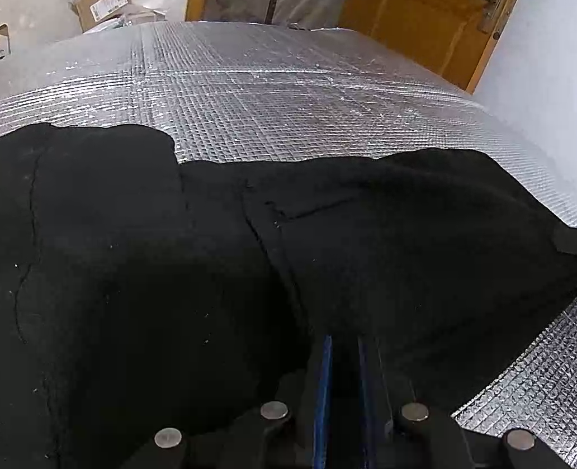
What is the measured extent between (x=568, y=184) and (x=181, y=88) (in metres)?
0.464

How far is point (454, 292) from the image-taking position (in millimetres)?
148

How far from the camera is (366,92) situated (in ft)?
1.174

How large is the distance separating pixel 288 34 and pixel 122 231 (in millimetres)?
540

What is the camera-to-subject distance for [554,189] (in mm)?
304

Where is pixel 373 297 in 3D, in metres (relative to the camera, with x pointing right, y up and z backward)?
(0.035, -0.026, -0.137)

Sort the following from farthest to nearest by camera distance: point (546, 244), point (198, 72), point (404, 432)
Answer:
point (198, 72) → point (546, 244) → point (404, 432)

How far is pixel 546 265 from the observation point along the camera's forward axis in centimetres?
17.4

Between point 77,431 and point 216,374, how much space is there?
0.052 m

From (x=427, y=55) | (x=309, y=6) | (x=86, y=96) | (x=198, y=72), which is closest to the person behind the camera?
(x=86, y=96)

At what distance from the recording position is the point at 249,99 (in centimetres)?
28.7

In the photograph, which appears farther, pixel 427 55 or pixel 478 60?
pixel 427 55

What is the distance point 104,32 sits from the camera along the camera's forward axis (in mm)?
438

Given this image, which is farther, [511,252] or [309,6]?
[309,6]

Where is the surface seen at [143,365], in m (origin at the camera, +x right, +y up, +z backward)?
(-0.048, -0.041, -0.098)

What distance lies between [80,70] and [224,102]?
201 mm

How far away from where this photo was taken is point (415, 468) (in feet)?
0.183

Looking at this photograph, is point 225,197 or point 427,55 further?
point 427,55

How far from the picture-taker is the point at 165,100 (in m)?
0.264

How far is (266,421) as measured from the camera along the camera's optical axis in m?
0.070

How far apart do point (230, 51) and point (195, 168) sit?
0.297 metres

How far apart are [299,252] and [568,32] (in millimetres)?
1068

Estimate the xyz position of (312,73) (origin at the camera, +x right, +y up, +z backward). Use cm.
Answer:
(2.2, 18.9, -37.3)
